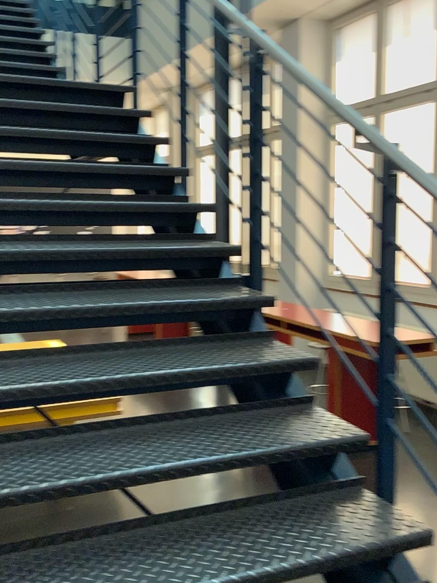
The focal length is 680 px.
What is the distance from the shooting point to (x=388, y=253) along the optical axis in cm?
196

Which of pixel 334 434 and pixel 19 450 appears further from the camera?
pixel 334 434

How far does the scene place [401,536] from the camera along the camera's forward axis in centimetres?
179

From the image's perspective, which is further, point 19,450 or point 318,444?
point 318,444

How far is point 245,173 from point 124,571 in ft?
6.01

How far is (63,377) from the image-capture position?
2032 mm

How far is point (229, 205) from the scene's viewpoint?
2.99 metres

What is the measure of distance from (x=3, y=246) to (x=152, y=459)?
115 cm

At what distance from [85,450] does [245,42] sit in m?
1.95

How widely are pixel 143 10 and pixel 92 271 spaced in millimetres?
2310

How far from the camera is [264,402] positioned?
225 cm

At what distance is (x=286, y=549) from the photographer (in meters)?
1.66

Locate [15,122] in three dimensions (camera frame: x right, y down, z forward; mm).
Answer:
(-1067, -892, 3581)

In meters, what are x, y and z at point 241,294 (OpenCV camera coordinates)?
(0.09, 0.01, 2.47)

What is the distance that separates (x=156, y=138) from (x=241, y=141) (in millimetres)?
1016

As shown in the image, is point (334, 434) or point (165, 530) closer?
point (165, 530)

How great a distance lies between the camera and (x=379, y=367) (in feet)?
6.62

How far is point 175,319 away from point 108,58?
8.51ft

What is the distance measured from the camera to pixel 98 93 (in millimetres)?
4083

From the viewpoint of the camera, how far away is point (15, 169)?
316 centimetres

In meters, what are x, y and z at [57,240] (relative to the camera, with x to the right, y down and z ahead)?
(-0.61, -0.20, 2.60)
